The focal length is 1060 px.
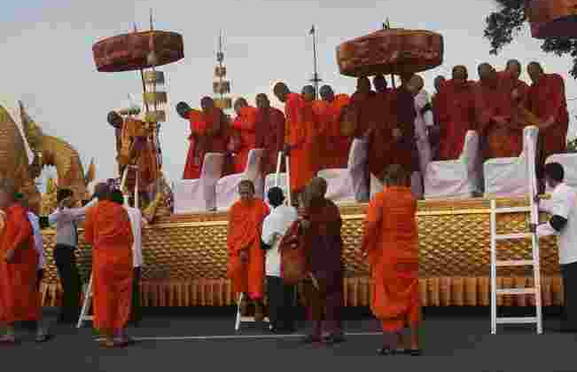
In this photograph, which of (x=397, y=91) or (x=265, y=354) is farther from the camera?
(x=397, y=91)

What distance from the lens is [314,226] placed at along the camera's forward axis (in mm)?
9638

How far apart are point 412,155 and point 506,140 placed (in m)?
1.07

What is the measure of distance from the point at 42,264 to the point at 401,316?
185 inches

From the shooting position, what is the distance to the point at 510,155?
1166 centimetres

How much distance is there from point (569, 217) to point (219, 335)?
3.64m

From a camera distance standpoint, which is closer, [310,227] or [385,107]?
[310,227]

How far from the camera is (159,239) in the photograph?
12.9m

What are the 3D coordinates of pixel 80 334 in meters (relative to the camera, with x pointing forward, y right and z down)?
(11.41, -2.20, 1.57)

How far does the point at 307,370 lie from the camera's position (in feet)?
25.5

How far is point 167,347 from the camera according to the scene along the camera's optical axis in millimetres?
9684

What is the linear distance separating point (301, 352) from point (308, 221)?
1322mm

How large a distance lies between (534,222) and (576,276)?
0.62 m

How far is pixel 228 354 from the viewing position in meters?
8.93

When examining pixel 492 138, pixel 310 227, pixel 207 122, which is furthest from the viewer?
pixel 207 122

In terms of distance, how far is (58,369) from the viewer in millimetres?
8412

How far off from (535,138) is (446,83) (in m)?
1.99

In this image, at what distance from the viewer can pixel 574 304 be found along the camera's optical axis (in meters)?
9.51

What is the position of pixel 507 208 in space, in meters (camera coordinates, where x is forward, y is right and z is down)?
(10.49, 2.18, 0.22)

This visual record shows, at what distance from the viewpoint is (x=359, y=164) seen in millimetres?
12246

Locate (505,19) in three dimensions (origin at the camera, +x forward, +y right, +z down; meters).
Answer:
(25.14, 5.18, -3.96)

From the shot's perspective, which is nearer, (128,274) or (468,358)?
(468,358)

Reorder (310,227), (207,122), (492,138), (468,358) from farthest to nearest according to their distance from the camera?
(207,122) > (492,138) > (310,227) > (468,358)
